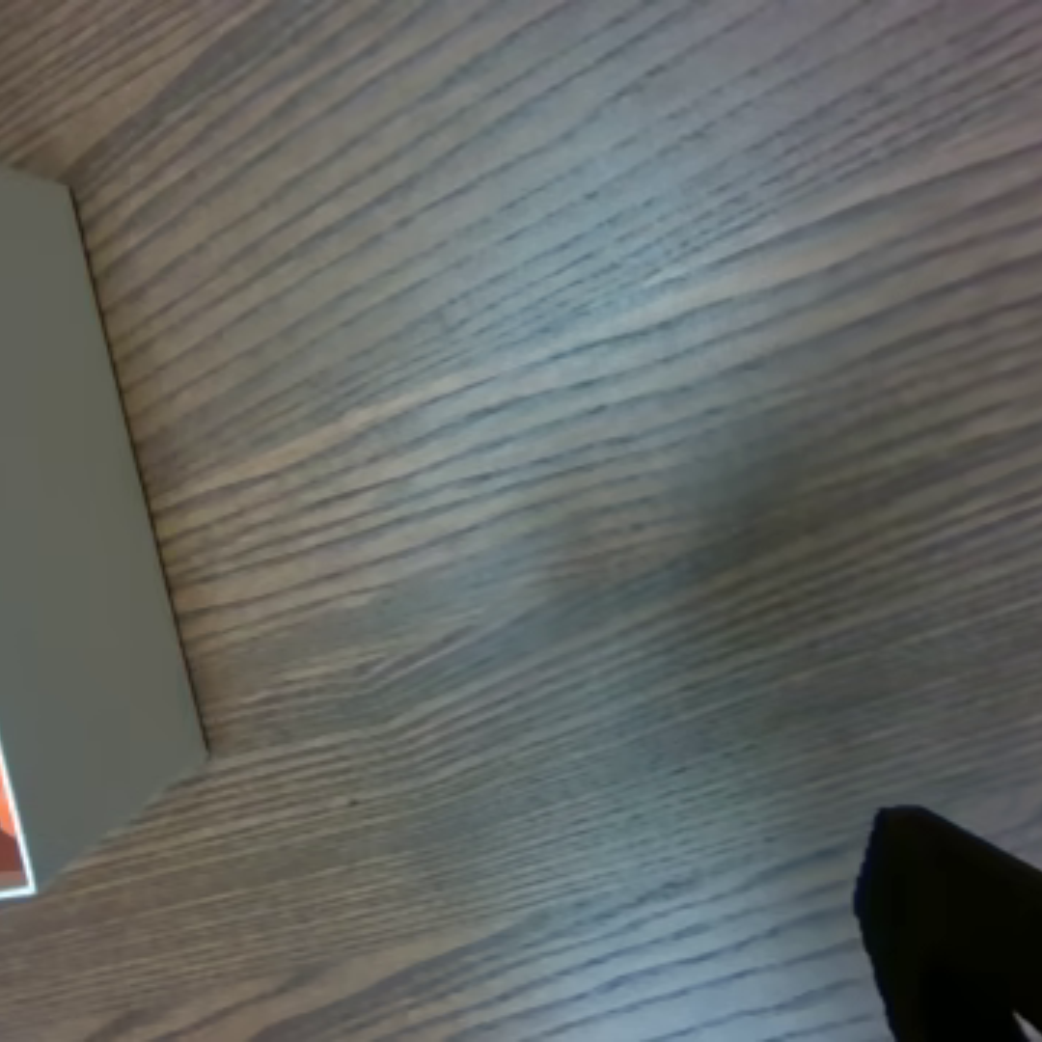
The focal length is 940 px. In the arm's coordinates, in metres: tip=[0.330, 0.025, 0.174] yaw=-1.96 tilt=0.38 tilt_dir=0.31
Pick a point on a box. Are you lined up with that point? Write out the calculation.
Box: pixel (36, 493)
Spot straight below the gripper: (563, 551)
Offset right in the image ≈ -0.137 m
Offset up in the image ≈ 0.018 m
Image right, in the arm's axes = (cos(yaw), sin(yaw)) = (cos(-1.96), sin(-1.96)) = (-0.379, -0.925)
Image up, in the arm's axes = (-sin(yaw), cos(yaw)) = (0.925, -0.379)
Move = offset right × image right + offset up × image up = -0.137 × (-0.379, -0.925) + 0.018 × (0.925, -0.379) = (0.069, 0.120) m
Target = tip + move = (0.330, 0.025) + (0.069, 0.120) = (0.399, 0.145) m
Length of the move = √(0.069² + 0.120²) = 0.138 m
Lined up (within 0.02 m)? 0.138 ≥ 0.02, so no
